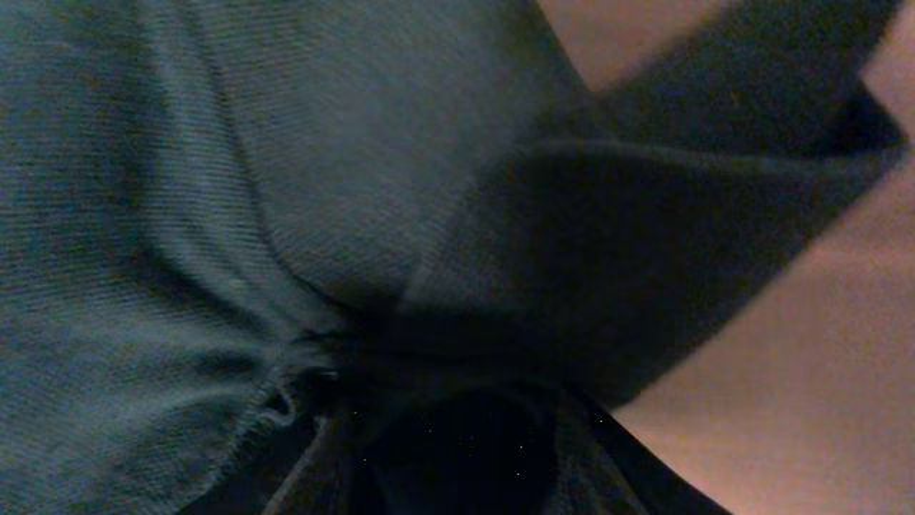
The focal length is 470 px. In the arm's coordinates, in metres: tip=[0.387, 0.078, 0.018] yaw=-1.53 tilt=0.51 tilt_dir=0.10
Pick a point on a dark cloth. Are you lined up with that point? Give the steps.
Dark cloth: pixel (303, 172)
Going straight down, the gripper lands at: (455, 403)
Gap right in the image: about -0.041 m
Gap up in the image: about 0.059 m
Image right, in the arm's axes = (cos(yaw), sin(yaw)) = (cos(-1.53), sin(-1.53)) = (0.041, -0.999)
Image up, in the arm's axes = (-sin(yaw), cos(yaw)) = (0.999, 0.041)
Move = gap right * image right + gap up * image up = -0.041 * (0.041, -0.999) + 0.059 * (0.999, 0.041) = (0.057, 0.043) m
New position = tip + move = (0.387, 0.078) + (0.057, 0.043) = (0.444, 0.121) m
Distance to move = sqrt(0.057^2 + 0.043^2) = 0.071 m
Lined up (within 0.02 m)? 0.071 >= 0.02, so no
